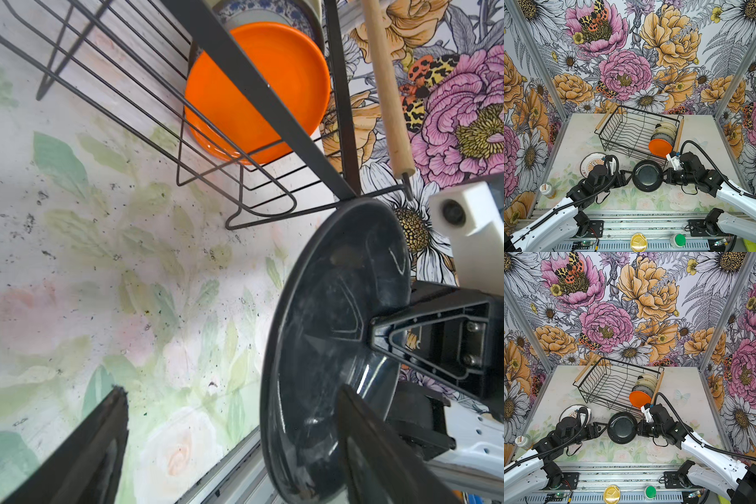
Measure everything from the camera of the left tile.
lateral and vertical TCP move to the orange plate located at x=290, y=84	right: 6 cm, then up: 9 cm
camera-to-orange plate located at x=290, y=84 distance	29 cm
